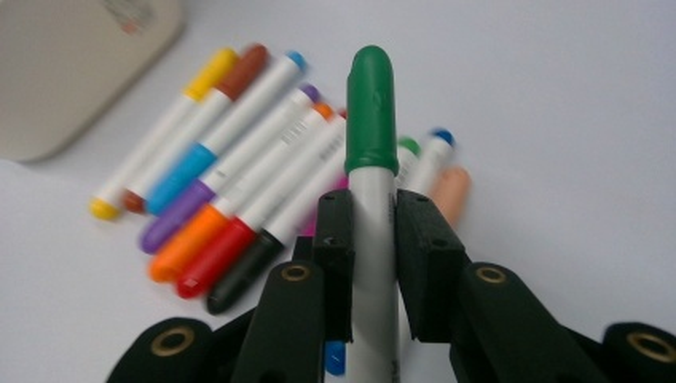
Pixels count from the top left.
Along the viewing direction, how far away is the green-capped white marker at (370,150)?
That's 0.099 metres.
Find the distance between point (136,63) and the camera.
The camera is 0.241 metres from point (136,63).
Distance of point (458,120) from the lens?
It's roughly 0.212 metres from the lens.
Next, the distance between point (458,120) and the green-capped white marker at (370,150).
Somewhere around 0.134 metres.
